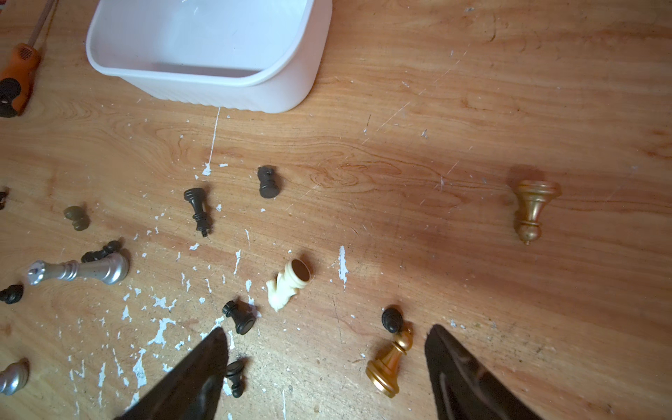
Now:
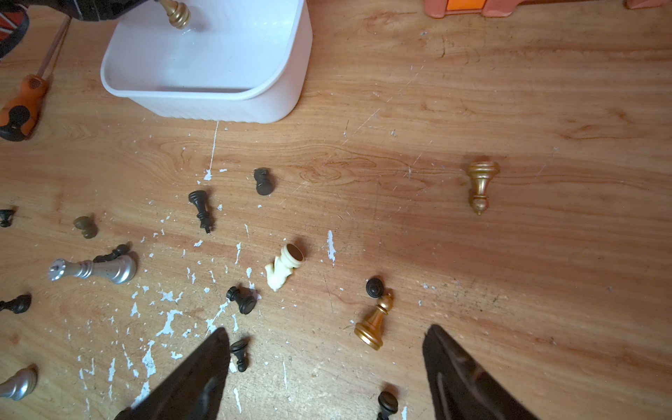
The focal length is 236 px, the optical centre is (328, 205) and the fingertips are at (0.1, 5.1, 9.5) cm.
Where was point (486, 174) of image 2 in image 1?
[541, 197]
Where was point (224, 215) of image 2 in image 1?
[223, 216]
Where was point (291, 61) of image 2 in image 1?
[305, 41]
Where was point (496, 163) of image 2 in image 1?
[556, 183]
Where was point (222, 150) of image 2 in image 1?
[223, 141]
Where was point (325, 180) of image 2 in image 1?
[339, 185]
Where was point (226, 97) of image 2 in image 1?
[228, 82]
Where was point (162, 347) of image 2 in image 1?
[153, 357]
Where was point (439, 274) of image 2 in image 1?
[471, 311]
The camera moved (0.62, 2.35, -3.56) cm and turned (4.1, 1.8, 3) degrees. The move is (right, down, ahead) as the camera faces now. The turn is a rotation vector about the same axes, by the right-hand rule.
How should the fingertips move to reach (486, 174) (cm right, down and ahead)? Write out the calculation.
In image 1: (541, 197)
Lens distortion: small
With the camera's turn undone = (541, 197) rotated by (-4.1, -1.8, -3) degrees = (527, 203)
Parallax in x = 527 - 486 = 41 px
Pixels from centre = 527 - 328 = 199 px
Depth = (focal length * move right - pixels from centre * move ahead) / parallax = (236 * 0.62 - 199 * (-3.56)) / 41 = (146.32 - (-708.44)) / 41 = 854.76 / 41 = 20.8 cm
Right of the camera ≈ 13.9 cm
Down from the camera ≈ -2.5 cm
Offset = (right, down, depth) - fingertips = (13.9, -2.5, 20.8) - (0.1, 5.1, 9.5) = (13.8, -7.6, 11.3) cm
Between the fingers? no
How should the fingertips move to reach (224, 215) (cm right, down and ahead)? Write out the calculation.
In image 1: (223, 216)
Lens distortion: small
With the camera's turn undone = (223, 216) rotated by (-4.1, -1.8, -3) degrees = (214, 239)
Parallax in y = 239 - 215 = 24 px
Pixels from centre = 239 - 205 = 34 px
Depth = (focal length * move down - pixels from centre * move ahead) / parallax = (236 * 2.35 - 34 * (-3.56)) / 24 = (554.6 - (-121.04)) / 24 = 675.64 / 24 = 28.2 cm
Right of the camera = (x - centre x) * depth / focal length = (224 - 328) * 28.2 / 236 = -12.4 cm
Down from the camera = (y - centre y) * depth / focal length = (215 - 205) * 28.2 / 236 = 1.2 cm
Offset = (right, down, depth) - fingertips = (-12.4, 1.2, 28.2) - (0.1, 5.1, 9.5) = (-12.5, -3.9, 18.7) cm
Between the fingers? no
